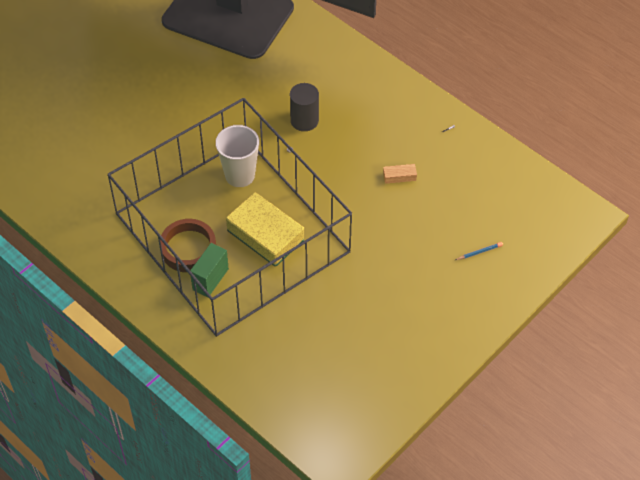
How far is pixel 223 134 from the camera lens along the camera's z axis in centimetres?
226.5

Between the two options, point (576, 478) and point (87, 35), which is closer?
point (87, 35)

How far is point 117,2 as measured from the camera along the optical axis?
2.564 m

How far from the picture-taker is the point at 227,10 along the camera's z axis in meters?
2.539

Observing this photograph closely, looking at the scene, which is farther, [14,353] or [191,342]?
[191,342]

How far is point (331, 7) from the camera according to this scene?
11.489 ft

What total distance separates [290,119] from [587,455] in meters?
0.990

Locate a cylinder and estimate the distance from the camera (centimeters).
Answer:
(304, 107), 232.7 centimeters

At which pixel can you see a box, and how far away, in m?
(210, 268), 2.145 m

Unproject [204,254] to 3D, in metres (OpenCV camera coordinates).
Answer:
(-0.190, 0.024, 2.161)

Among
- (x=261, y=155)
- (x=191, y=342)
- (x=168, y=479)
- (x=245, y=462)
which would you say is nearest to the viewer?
(x=245, y=462)

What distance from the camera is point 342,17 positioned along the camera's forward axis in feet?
11.422

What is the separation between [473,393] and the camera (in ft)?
9.360

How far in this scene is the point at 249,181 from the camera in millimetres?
2307

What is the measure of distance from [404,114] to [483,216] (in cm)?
26.2

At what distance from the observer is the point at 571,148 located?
3235 millimetres

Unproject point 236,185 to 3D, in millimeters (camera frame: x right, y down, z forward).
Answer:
(-146, -96, 2307)

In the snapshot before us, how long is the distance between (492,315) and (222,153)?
529mm

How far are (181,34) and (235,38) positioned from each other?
106mm
